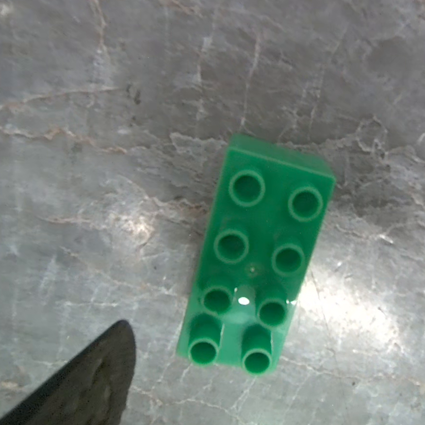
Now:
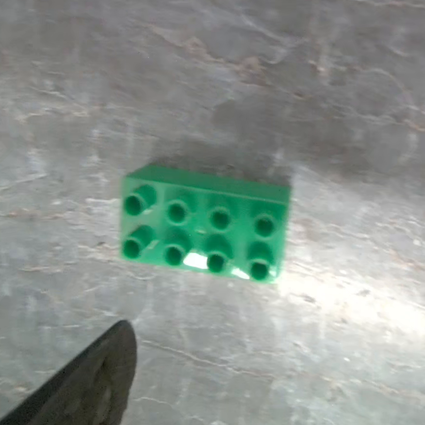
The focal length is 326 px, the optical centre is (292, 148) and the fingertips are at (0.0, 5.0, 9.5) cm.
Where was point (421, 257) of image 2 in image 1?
out of view
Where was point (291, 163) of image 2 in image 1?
out of view
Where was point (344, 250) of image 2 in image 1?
out of view
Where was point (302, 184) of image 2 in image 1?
out of view
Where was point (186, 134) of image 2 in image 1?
[330, 70]
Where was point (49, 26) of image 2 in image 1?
out of view
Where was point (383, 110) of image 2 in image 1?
out of view
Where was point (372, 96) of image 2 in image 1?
out of view
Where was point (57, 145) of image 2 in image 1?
[142, 49]
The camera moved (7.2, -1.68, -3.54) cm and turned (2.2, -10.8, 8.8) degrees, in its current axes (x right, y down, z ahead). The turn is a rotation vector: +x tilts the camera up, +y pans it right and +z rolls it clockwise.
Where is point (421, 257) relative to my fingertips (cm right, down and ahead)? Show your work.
Same point in image 1: out of view, so can't triangulate
Depth by eye: about 13.9 cm
Right of the camera: about 5.5 cm
Down from the camera: about 4.3 cm
From the fingertips = (right, down, depth) - fingertips = (5.5, 4.3, 13.9) - (0.0, 5.0, 9.5) = (5.5, -0.7, 4.4) cm
Is that point where the fingertips would close? no
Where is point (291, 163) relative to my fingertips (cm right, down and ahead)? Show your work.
Same point in image 1: out of view, so can't triangulate
Depth by eye: about 13.5 cm
Right of the camera = (x - centre x) * depth / focal length = (291 - 292) * 13.5 / 326 = 0.0 cm
Down from the camera = (y - centre y) * depth / focal length = (163 - 148) * 13.5 / 326 = 0.6 cm
From the fingertips = (right, down, depth) - fingertips = (0.0, 0.6, 13.5) - (0.0, 5.0, 9.5) = (0.0, -4.4, 4.0) cm
Is that point where the fingertips would close? no
